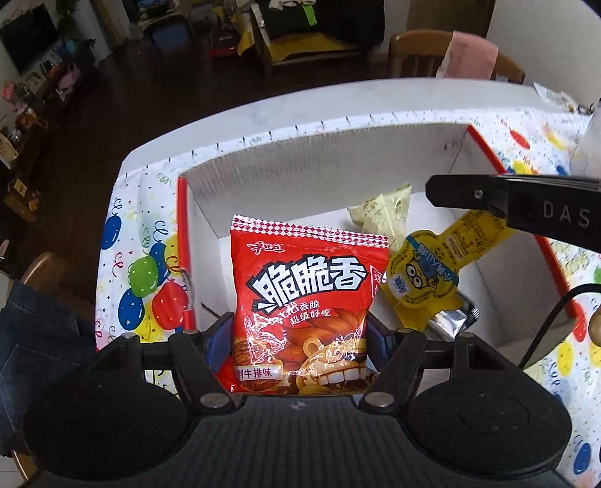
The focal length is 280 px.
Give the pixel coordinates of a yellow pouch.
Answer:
[424, 277]

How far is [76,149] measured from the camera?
1603 mm

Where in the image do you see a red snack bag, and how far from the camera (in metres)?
(306, 300), 0.131 metres

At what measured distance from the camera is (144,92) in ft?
6.002

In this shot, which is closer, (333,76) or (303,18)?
(303,18)

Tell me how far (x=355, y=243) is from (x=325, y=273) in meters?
0.026

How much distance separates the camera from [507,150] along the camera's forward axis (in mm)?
345

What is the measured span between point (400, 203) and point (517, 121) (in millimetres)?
414

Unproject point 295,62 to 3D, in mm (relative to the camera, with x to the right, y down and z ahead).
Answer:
(-18, -1275, 1603)

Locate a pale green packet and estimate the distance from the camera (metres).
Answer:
[387, 210], 0.240 metres

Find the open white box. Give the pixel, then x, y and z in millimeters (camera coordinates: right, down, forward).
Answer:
[319, 165], at (20, -76, 245)

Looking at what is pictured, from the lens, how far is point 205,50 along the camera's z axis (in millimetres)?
2080

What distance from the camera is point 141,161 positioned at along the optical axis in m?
0.377

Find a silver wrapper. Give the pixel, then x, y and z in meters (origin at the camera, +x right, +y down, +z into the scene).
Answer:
[450,319], at (0.139, 0.063, 0.223)

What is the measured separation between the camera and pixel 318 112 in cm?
39.0

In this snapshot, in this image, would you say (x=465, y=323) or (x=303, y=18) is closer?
(x=465, y=323)

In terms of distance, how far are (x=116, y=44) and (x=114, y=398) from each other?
15.738 feet

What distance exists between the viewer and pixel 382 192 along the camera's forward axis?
11.69 inches

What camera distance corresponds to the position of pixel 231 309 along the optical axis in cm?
26.8

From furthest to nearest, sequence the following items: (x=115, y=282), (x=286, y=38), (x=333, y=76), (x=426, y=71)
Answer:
(x=333, y=76) → (x=286, y=38) → (x=426, y=71) → (x=115, y=282)

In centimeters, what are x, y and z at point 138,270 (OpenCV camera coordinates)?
(-18.5, 2.3, 29.1)

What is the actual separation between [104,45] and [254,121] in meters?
4.389
